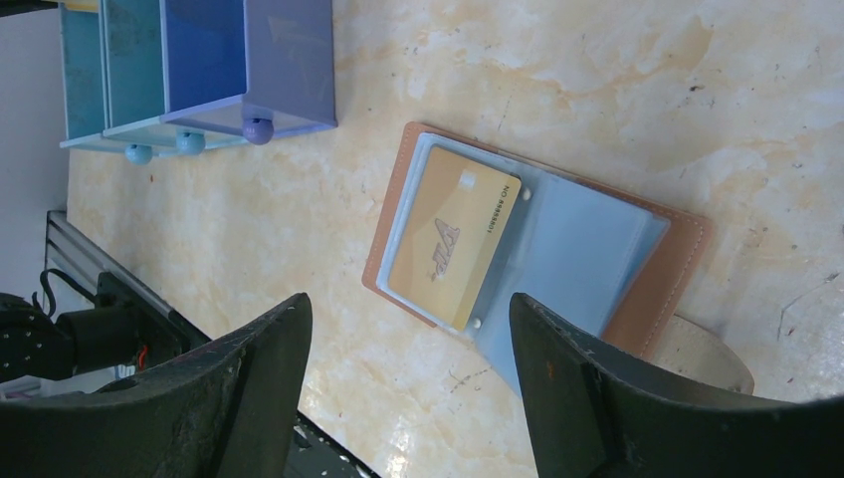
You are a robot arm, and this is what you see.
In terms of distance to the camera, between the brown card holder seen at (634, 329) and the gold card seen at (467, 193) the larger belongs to the gold card.
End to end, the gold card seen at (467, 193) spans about 8.5 cm.
